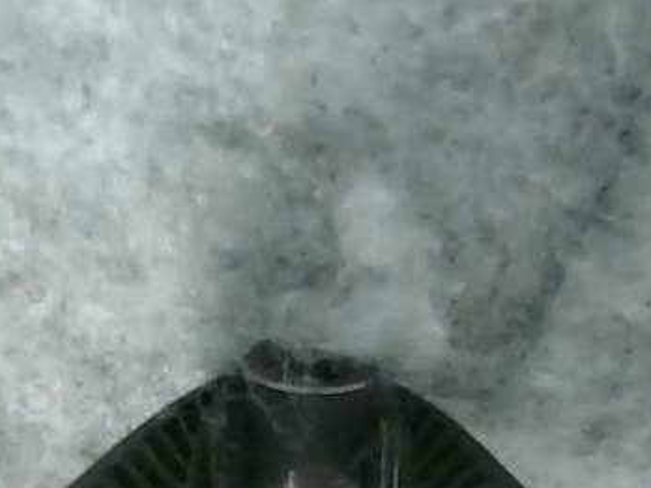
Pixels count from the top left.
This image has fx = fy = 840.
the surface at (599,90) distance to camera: 10 cm
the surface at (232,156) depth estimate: 11 cm
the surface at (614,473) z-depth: 12 cm
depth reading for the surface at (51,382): 12 cm
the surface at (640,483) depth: 12 cm
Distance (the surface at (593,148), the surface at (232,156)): 5 cm
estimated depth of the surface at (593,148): 10 cm
